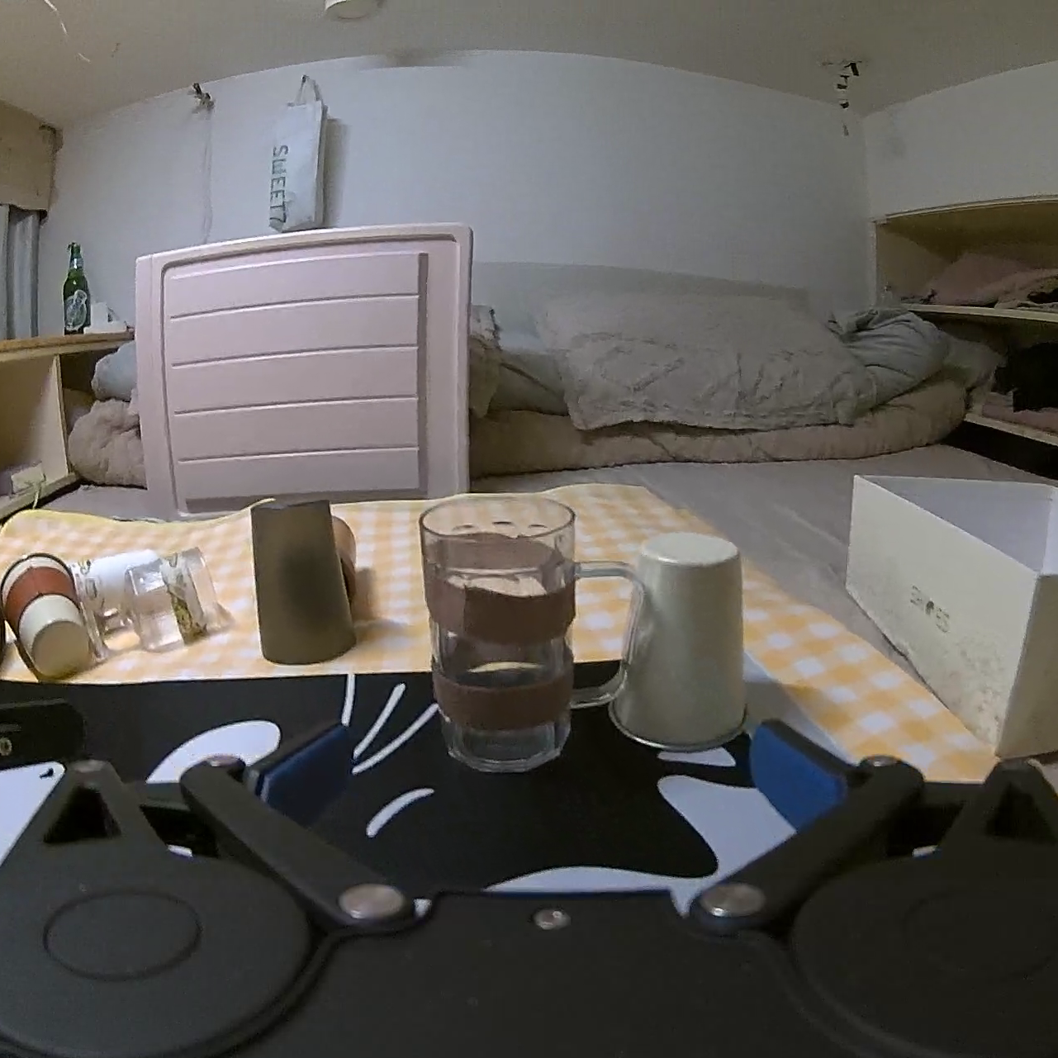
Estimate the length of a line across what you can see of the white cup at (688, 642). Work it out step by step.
Physical size ≈ 6.0 cm
Opposite edges: (635, 633), (742, 651)
Size in the image = sqrt((742 - 635)^2 + (651 - 633)^2) = 109 px
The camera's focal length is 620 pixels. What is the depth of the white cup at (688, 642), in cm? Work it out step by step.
Depth = focal length * physical size / size in the image = 620 * 6.0 / 109 = 34.1 cm
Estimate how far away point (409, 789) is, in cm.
29.6
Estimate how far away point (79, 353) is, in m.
0.972
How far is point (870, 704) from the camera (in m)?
0.346
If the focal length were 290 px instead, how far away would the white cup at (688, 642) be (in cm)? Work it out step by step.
Depth = focal length * physical size / size in the image = 290 * 6.0 / 109 = 16.0 cm
